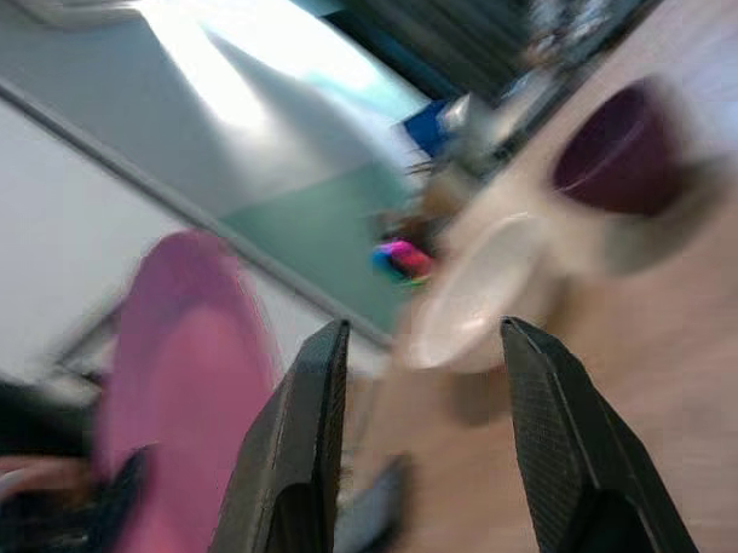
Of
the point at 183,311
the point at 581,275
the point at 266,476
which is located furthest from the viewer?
the point at 581,275

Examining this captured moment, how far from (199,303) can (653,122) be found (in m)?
0.290

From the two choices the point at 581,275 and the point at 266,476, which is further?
the point at 581,275

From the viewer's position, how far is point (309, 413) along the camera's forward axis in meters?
0.075

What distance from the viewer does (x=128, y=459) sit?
0.273 meters

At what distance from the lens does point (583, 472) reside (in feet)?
0.221

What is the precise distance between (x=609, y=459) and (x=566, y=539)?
0.014 metres

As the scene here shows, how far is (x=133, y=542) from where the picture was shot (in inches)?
10.20

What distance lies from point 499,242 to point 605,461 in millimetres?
372

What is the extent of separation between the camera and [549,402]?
0.255ft

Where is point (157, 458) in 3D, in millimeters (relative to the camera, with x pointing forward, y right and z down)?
(259, -111, 96)

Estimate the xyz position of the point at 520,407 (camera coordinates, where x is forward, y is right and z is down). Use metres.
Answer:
(0.096, 0.030, 0.026)

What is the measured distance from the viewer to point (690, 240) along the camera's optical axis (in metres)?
0.290

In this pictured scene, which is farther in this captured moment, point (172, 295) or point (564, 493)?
point (172, 295)

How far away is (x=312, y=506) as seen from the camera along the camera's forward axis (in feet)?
0.211

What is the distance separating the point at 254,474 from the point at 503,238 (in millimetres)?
383

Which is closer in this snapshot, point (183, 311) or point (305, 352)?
point (305, 352)

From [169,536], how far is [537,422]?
224 mm

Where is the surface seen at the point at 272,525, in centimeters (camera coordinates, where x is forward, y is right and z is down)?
(6.2, -1.2, 3.1)

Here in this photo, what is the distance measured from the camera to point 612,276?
1.085 feet

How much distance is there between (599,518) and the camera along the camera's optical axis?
7.0 cm

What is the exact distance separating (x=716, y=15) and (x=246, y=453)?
1.927ft

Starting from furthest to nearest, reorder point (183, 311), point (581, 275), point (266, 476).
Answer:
point (581, 275), point (183, 311), point (266, 476)
